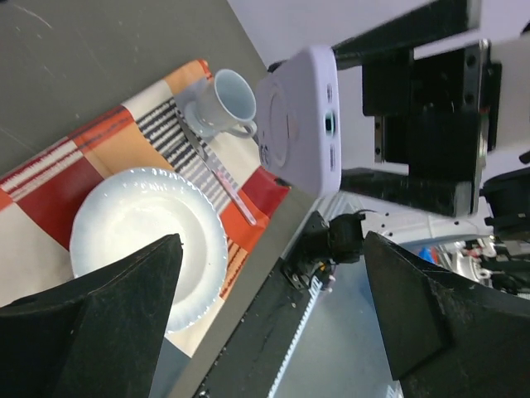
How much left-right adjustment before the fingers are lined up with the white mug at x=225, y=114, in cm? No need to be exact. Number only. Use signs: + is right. -7
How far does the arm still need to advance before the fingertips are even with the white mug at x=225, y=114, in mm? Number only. 326
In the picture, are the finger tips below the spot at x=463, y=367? no
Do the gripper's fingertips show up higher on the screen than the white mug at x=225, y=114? no
